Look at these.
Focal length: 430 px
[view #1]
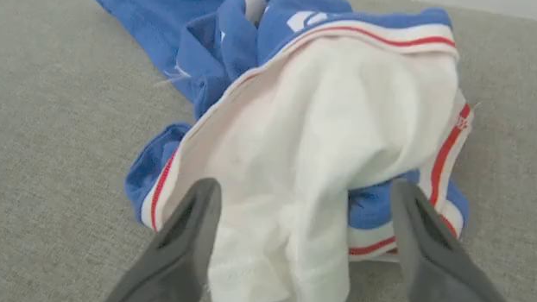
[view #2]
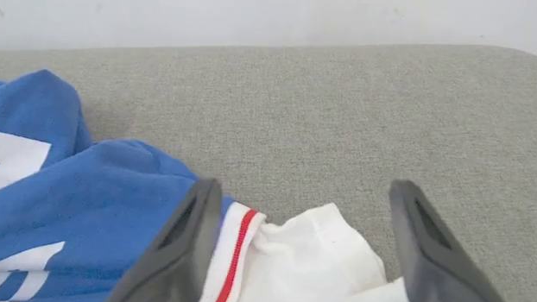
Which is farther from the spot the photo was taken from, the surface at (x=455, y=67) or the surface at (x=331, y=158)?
The surface at (x=455, y=67)
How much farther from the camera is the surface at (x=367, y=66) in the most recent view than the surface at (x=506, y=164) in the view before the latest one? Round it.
17 cm
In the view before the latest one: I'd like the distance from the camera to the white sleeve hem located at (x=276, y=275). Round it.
Roughly 16 cm
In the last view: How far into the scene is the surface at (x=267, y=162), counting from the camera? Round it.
Roughly 28 cm
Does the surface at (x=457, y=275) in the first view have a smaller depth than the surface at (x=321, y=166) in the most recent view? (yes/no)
Yes
